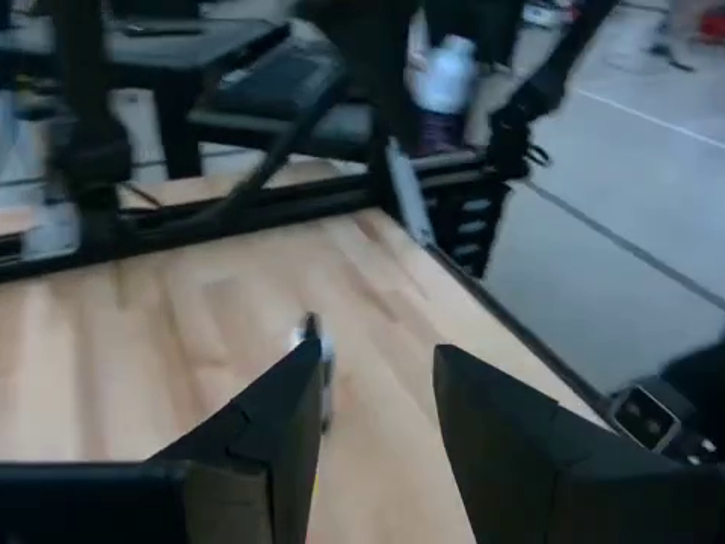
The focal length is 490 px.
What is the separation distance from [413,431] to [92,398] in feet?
0.887

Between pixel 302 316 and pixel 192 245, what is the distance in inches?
7.38

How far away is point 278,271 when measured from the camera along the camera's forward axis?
1.843 ft

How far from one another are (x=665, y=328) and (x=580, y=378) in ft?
5.288

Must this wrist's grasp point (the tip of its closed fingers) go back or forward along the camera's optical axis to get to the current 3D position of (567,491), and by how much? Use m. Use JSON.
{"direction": "back", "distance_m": 0.052}

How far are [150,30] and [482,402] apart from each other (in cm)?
101.0

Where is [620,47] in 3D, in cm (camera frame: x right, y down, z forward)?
(227.2, -198.5, 444.4)

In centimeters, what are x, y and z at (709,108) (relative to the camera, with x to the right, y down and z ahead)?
(257.9, -122.2, 377.6)

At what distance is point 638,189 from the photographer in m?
2.637

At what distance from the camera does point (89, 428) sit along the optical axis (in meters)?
0.375

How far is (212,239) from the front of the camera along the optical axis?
60.3cm

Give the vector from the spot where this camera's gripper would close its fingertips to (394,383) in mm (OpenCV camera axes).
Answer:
(25, 80, 332)

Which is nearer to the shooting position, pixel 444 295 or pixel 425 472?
pixel 425 472

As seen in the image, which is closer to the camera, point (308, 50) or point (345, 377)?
point (345, 377)

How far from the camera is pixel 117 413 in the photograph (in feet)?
1.276

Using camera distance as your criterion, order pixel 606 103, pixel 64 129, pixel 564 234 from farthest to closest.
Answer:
pixel 606 103 → pixel 564 234 → pixel 64 129

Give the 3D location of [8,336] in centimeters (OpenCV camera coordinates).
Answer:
(-33.9, 6.1, 44.5)

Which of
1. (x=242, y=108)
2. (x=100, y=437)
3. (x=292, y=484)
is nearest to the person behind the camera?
(x=292, y=484)

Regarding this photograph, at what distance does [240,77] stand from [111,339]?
1.790 ft

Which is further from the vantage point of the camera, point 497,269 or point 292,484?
point 497,269

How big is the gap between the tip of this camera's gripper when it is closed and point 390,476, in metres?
0.290

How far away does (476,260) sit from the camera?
2.752ft

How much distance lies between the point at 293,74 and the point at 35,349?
63.8 centimetres

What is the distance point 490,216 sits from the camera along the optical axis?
0.798 meters

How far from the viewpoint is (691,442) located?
370 millimetres

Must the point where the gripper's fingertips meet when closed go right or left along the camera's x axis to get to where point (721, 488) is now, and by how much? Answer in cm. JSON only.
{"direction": "right", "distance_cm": 2.3}

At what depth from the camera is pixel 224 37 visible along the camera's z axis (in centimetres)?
89.4
